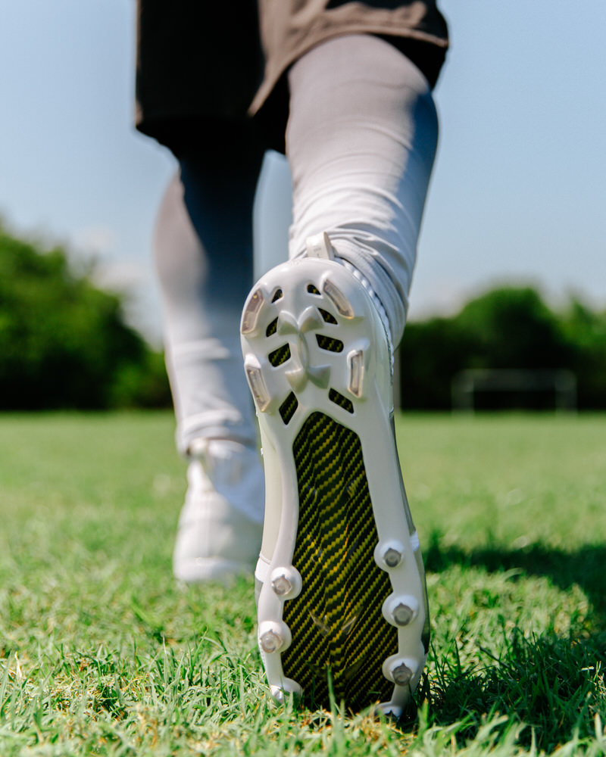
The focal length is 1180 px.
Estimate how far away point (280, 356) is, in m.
0.699
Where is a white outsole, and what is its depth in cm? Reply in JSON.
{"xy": [370, 428], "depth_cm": 69.9}
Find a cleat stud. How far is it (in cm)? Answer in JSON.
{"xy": [257, 387], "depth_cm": 70.4}
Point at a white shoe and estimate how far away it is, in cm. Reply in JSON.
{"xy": [332, 493], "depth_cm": 70.7}
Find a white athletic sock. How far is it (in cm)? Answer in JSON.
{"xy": [361, 160], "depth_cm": 79.7}
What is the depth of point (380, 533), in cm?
70.3
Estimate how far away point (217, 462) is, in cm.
109.4
